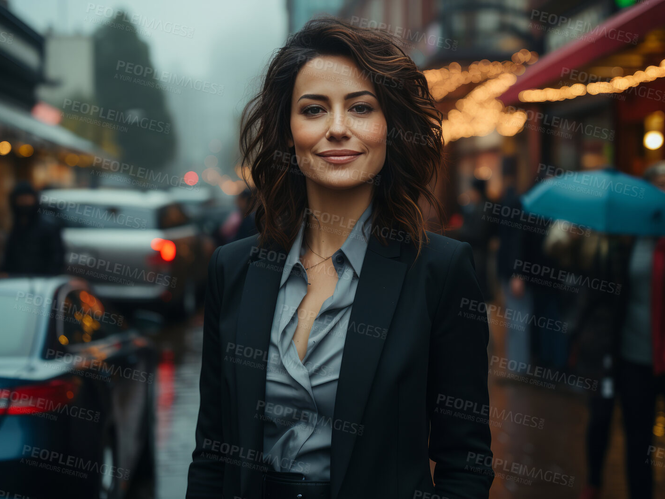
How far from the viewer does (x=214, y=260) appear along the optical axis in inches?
79.1

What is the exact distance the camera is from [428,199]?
2.01 metres

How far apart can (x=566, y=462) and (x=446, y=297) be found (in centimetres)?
412

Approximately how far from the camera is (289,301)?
191 centimetres

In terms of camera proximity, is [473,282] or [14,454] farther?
[14,454]

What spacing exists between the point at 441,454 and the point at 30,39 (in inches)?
933

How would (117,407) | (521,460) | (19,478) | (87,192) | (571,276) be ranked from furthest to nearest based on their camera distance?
(87,192), (571,276), (521,460), (117,407), (19,478)

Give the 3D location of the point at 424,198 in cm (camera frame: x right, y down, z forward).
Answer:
(29, -16, 218)

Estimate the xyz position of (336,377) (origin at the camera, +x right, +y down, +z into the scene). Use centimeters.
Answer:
(1, 32, 175)

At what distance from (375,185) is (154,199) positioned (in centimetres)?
987

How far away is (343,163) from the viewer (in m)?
1.82

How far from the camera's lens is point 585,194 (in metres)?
4.45

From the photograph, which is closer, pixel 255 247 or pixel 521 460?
pixel 255 247

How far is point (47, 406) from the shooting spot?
3.32m

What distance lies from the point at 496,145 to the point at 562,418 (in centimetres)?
1329

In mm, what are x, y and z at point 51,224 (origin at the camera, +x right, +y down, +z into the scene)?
(-3062, -277, 7655)

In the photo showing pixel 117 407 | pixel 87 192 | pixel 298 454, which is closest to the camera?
pixel 298 454

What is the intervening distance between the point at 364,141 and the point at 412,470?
2.75 ft

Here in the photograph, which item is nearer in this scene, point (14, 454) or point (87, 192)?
point (14, 454)

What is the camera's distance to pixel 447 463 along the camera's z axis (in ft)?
5.73

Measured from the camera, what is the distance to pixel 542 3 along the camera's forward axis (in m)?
12.6

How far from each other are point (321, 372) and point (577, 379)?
3.09 m

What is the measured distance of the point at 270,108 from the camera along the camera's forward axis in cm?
200
